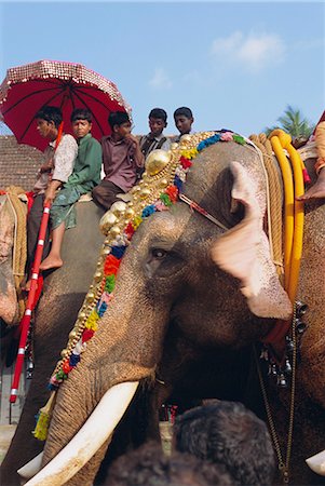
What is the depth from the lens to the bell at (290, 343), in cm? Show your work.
Edge pixels: (289, 336), (289, 352)
True size parallel to the image plane ≈ 7.2 cm
Apparent size = 352 - 336 = 16 px
Focal length ≈ 840 px
Depth = focal length · true size / apparent size = 840 · 7.2 / 16 = 378.0 cm
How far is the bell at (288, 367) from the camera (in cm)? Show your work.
Edge pixels: (288, 358), (287, 374)
True size parallel to the image plane ≈ 7.1 cm
Apparent size = √((288 - 287)² + (374 - 358)²) = 16 px
Depth = focal length · true size / apparent size = 840 · 7.1 / 16 = 372.8 cm
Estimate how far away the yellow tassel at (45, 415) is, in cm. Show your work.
Edge pixels: (53, 390), (42, 441)
True size parallel to the image plane ≈ 23.9 cm
Apparent size = √((53 - 42)² + (441 - 390)²) = 52 px
Depth = focal length · true size / apparent size = 840 · 23.9 / 52 = 386.1 cm
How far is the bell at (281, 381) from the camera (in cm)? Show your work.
Edge pixels: (282, 373), (282, 387)
True size parallel to the image plane ≈ 6.8 cm
Apparent size = 387 - 373 = 14 px
Depth = focal length · true size / apparent size = 840 · 6.8 / 14 = 408.0 cm
